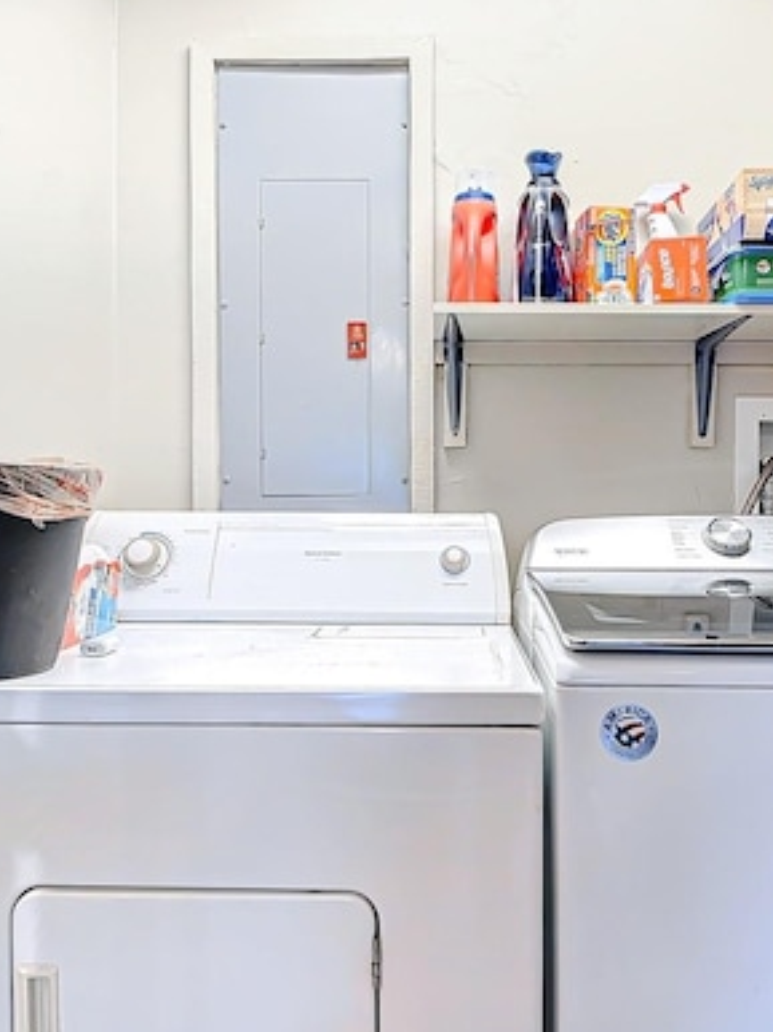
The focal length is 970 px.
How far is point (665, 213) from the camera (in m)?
1.858
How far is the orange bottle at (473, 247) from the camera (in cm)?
190.2
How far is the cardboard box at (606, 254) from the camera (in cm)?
186.9
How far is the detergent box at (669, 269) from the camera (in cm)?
177.0
